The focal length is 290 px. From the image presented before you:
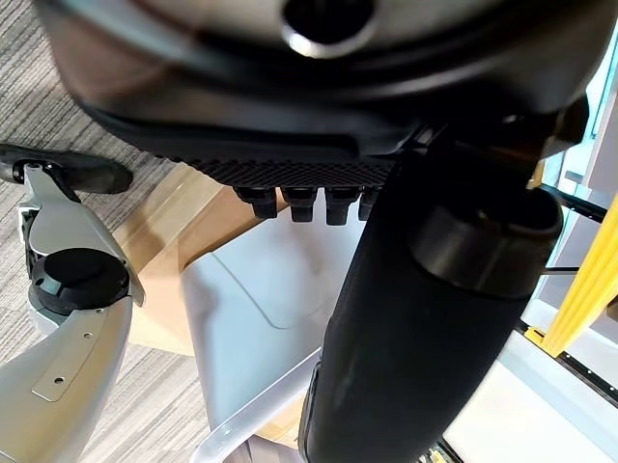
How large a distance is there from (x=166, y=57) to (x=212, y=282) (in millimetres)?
442

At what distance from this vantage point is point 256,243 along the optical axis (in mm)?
489

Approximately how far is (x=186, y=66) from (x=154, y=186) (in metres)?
0.634

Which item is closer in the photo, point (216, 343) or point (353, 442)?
point (353, 442)

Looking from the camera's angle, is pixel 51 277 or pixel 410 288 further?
pixel 51 277

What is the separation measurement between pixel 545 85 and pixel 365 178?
49 mm

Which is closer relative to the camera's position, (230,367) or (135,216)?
(230,367)

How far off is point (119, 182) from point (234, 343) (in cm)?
39.4

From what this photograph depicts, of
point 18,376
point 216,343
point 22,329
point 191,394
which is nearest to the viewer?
point 18,376

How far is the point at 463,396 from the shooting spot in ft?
0.200

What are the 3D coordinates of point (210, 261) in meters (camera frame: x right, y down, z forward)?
(-0.186, 0.028, 0.487)

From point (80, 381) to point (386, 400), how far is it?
277mm

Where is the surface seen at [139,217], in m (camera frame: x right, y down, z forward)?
(-0.356, -0.054, 0.573)

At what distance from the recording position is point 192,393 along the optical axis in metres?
0.955

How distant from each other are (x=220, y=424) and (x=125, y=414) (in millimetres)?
784

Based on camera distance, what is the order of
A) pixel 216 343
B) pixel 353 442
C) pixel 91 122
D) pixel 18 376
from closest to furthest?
pixel 353 442 → pixel 18 376 → pixel 216 343 → pixel 91 122

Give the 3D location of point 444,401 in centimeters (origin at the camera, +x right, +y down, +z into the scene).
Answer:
(2.5, 3.2, 6.1)

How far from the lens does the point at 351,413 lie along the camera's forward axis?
72mm

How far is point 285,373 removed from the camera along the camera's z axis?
1.004 feet

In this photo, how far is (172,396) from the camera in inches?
35.80

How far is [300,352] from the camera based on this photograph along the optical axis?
320mm

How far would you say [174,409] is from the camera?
0.944 meters

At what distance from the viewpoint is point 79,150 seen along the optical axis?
50.3 centimetres
